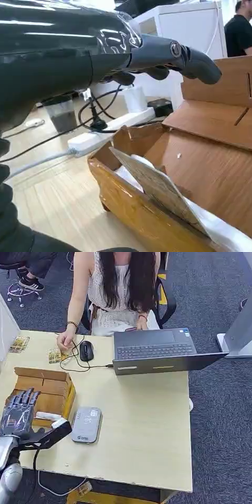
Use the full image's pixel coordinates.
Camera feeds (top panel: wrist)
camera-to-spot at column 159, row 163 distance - 9.5 in
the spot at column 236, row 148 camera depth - 7.9 in
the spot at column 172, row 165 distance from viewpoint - 9.0 in
